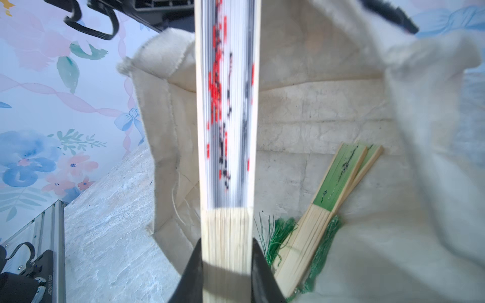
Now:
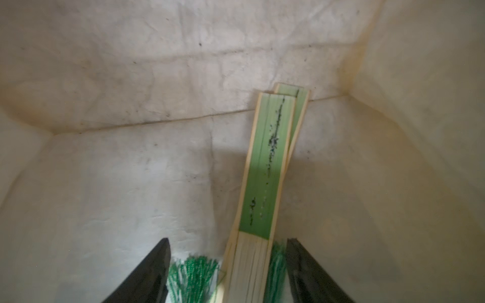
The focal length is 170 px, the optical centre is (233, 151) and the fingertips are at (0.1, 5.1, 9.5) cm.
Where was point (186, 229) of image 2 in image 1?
[279, 206]
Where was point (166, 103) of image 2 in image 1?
[284, 143]
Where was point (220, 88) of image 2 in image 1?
[318, 139]
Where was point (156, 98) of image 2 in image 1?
[280, 140]
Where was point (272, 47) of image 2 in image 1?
[354, 120]
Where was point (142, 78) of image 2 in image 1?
[276, 130]
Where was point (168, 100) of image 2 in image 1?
[286, 142]
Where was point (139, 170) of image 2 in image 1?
[263, 170]
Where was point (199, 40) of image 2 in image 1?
[310, 115]
